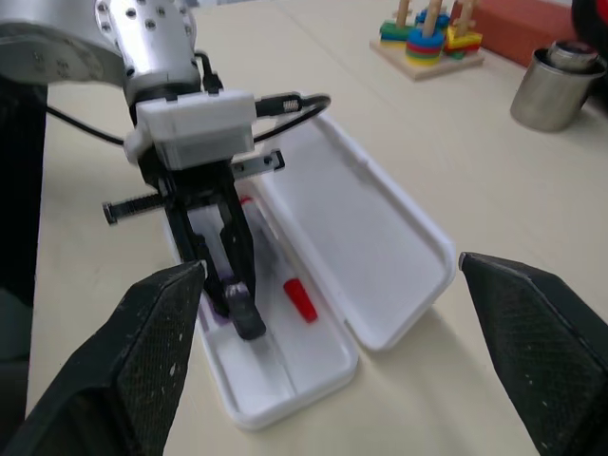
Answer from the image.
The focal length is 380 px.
Question: Which of point column 574, row 395 and point column 342, row 169 is the camera farther from?
Answer: point column 342, row 169

Question: What's the distance to point column 87, row 293 from the camera position (mm)?
Answer: 277mm

Question: How far does the camera sit from point column 151, row 104 (mm)?
Answer: 172mm

Question: I need to know: is point column 341, row 282 nearer the camera than point column 120, row 209 is?
Answer: no

Question: Tell me the distance from the camera to point column 317, row 352. I need it in mm.
Answer: 247mm

Question: Estimate the real-world distance between point column 342, row 169 and point column 317, row 352. I need it in mm.
Answer: 123mm

Question: In the actual world, point column 87, row 293 is how far from point column 341, row 282 (mm)?
Answer: 188mm

